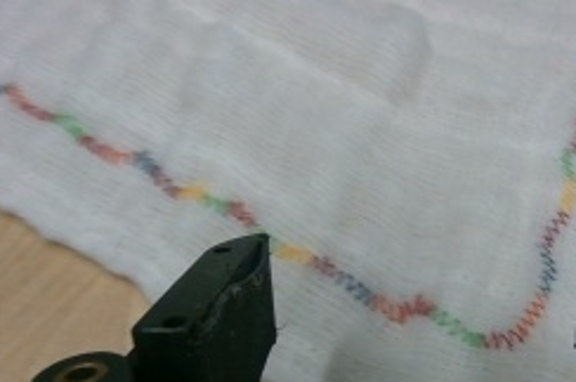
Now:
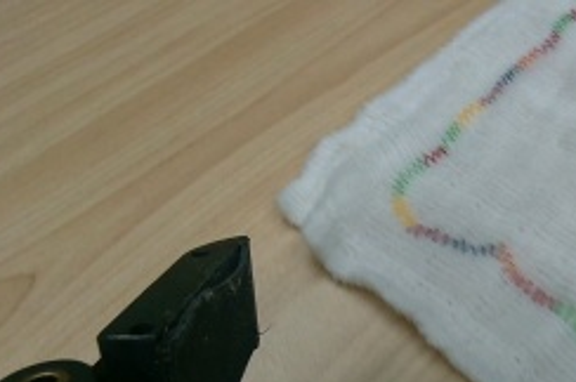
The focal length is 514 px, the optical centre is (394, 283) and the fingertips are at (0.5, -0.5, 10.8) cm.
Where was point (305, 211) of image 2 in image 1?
out of view
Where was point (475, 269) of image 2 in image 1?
out of view
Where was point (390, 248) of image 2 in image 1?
out of view
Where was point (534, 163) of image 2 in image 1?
[43, 10]
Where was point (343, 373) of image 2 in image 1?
out of view
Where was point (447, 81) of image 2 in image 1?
out of view
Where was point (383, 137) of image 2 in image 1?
out of view
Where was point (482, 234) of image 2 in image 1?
out of view
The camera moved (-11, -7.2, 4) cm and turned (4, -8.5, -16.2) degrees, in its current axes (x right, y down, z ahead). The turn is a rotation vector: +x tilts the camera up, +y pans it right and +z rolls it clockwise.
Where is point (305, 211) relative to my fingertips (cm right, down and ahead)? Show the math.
Same point in image 1: out of view, so can't triangulate
Depth by eye ≈ 15.5 cm
Right of the camera = (x - centre x) · depth / focal length = (305 - 394) · 15.5 / 514 = -2.7 cm
Down from the camera = (y - centre y) · depth / focal length = (211 - 283) · 15.5 / 514 = -2.2 cm
Offset = (right, down, depth) - fingertips = (-2.7, -2.2, 15.5) - (0.5, -0.5, 10.8) = (-3.2, -1.7, 4.7) cm
Between the fingers? no
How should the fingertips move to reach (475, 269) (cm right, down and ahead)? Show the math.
Same point in image 1: out of view, so can't triangulate
Depth by eye ≈ 14.4 cm
Right of the camera = (x - centre x) · depth / focal length = (475 - 394) · 14.4 / 514 = 2.3 cm
Down from the camera = (y - centre y) · depth / focal length = (269 - 283) · 14.4 / 514 = -0.4 cm
Offset = (right, down, depth) - fingertips = (2.3, -0.4, 14.4) - (0.5, -0.5, 10.8) = (1.8, 0.1, 3.6) cm
Between the fingers? no
